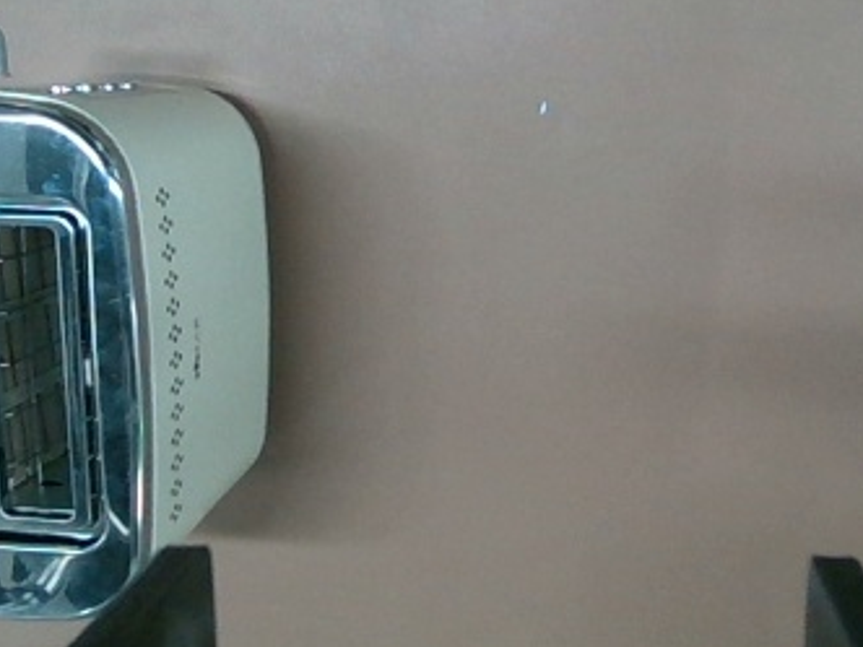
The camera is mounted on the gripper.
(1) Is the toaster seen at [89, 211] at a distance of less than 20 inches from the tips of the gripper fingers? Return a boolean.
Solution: True
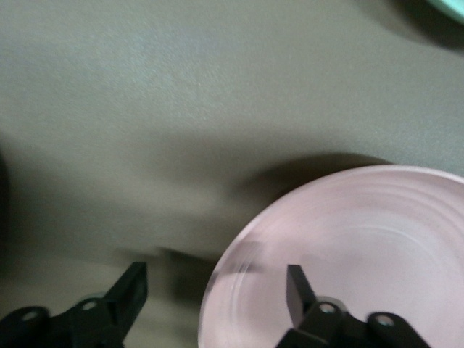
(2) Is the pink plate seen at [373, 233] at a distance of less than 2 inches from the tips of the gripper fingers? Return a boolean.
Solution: False
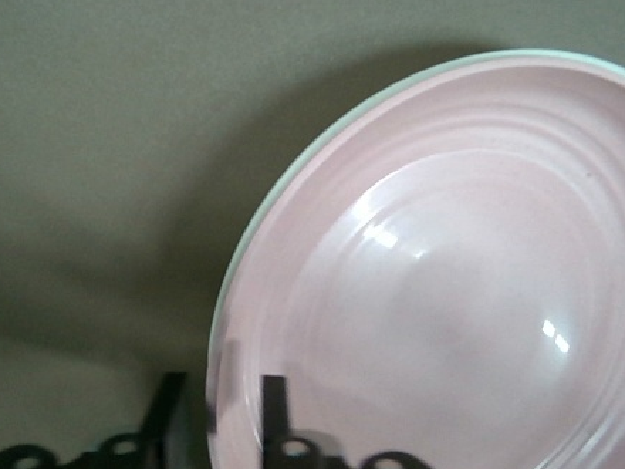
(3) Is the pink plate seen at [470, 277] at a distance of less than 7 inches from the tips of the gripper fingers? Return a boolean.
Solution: True
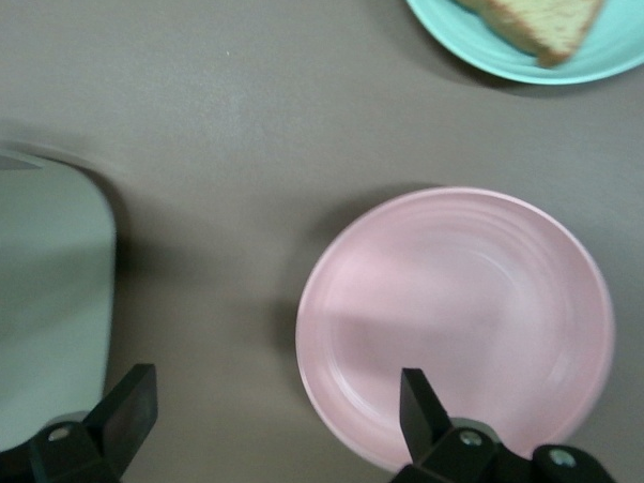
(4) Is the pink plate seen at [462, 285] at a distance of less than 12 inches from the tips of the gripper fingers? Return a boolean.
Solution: True
